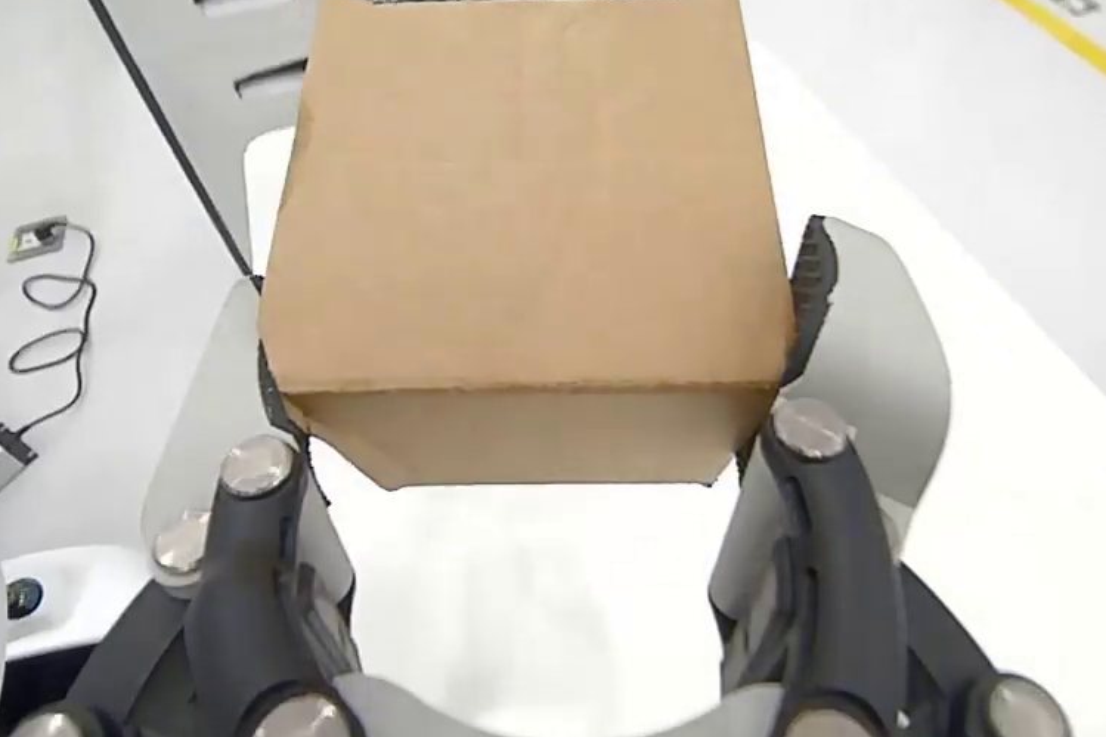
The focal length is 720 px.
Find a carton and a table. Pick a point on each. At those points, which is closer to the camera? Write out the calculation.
Carton: at (529, 188), depth: about 11.3 cm
Table: at (551, 556), depth: about 46.2 cm
Compare the depths: 11.3 < 46.2
Closer: carton
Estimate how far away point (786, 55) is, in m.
1.960
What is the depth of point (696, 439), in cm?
11.5
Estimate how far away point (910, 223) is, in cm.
64.2
